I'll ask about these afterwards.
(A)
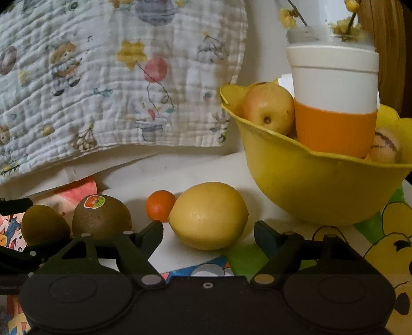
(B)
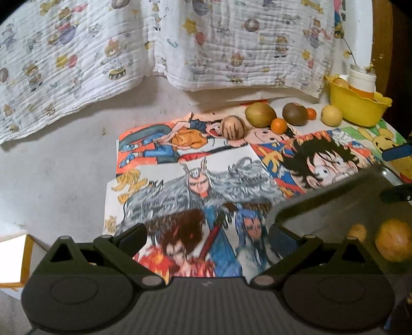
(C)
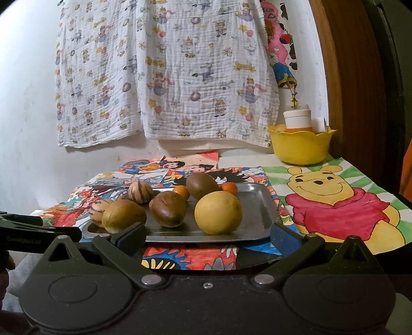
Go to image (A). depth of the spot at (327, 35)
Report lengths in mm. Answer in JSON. {"answer_mm": 86}
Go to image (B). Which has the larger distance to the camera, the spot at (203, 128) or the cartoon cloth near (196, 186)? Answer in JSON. {"answer": "spot at (203, 128)"}
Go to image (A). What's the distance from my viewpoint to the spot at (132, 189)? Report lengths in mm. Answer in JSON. {"answer_mm": 237}
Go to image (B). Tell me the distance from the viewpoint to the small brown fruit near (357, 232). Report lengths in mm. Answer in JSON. {"answer_mm": 173}
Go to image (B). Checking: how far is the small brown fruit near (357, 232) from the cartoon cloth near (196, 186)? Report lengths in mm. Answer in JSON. {"answer_mm": 234}
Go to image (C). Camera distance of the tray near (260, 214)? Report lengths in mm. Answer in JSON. {"answer_mm": 287}
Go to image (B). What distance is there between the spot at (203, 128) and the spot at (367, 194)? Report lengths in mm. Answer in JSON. {"answer_mm": 353}
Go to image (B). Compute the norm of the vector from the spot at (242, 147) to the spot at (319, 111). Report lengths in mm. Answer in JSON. {"answer_mm": 322}
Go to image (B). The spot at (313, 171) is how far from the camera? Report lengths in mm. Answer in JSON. {"answer_mm": 289}
